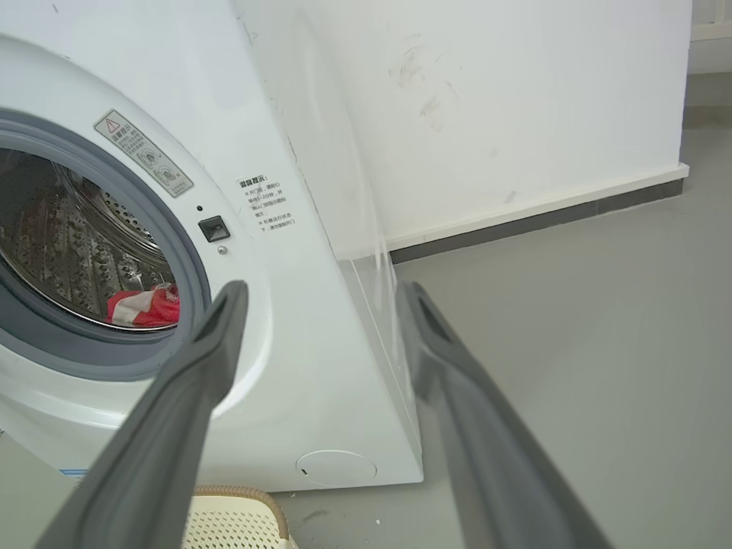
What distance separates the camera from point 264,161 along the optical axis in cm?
27.4

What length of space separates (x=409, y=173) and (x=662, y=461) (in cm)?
68.5

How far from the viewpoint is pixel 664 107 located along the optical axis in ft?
2.729

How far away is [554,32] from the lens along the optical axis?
75.7cm

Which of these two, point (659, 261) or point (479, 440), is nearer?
point (479, 440)

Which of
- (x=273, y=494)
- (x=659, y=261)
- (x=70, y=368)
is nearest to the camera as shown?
(x=70, y=368)

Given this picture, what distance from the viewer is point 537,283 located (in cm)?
85.4

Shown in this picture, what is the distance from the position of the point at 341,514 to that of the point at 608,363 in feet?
1.624

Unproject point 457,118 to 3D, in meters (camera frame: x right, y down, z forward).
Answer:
(0.195, -0.340, 0.844)

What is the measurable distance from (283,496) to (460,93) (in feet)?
2.782

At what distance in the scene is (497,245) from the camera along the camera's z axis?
1.002 m

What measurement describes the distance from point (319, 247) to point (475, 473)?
0.864ft

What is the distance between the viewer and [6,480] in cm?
82.9

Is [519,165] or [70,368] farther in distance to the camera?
[519,165]

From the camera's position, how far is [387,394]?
1.449 ft

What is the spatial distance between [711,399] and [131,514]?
2.452 feet

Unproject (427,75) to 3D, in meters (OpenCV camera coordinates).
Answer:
(0.125, -0.416, 0.797)

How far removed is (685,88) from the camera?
2.667ft

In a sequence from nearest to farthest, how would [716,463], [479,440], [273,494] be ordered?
[479,440] < [716,463] < [273,494]

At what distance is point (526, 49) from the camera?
77.2 centimetres

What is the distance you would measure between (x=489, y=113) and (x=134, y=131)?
752mm

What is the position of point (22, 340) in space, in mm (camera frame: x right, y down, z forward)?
(-442, 86, 425)

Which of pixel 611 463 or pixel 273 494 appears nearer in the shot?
pixel 611 463
